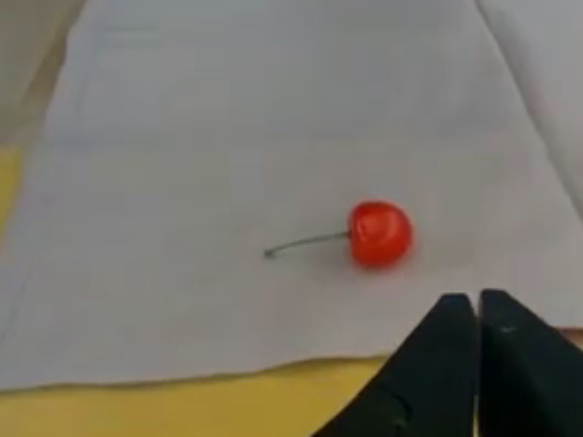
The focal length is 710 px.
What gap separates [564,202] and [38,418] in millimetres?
210

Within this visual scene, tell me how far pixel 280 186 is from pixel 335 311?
0.235 ft

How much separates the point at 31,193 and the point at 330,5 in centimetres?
21.0

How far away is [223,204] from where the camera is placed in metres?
0.30

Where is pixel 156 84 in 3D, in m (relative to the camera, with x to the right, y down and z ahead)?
(-0.065, -0.067, 0.366)

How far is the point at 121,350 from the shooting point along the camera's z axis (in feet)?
0.80

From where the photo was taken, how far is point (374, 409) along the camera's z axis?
0.07m

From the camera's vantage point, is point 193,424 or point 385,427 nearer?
point 385,427

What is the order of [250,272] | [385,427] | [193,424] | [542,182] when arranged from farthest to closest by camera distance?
[542,182] → [250,272] → [193,424] → [385,427]

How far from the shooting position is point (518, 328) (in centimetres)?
8.7

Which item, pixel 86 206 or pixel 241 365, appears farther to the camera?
pixel 86 206

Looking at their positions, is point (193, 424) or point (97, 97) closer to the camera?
point (193, 424)

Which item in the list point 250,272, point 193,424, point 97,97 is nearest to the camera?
point 193,424

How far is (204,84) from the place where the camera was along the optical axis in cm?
36.4

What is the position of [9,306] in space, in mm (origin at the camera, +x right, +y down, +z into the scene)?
(-95, 30, 262)

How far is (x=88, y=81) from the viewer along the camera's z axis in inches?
14.52

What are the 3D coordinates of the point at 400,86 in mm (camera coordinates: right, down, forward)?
(56, -68, 357)

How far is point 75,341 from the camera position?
0.815 ft

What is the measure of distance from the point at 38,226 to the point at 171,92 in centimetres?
10.0

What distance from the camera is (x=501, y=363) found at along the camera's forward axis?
80 mm

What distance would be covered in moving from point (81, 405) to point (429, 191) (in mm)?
154

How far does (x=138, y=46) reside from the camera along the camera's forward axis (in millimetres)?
394

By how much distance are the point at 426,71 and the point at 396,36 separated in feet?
0.13
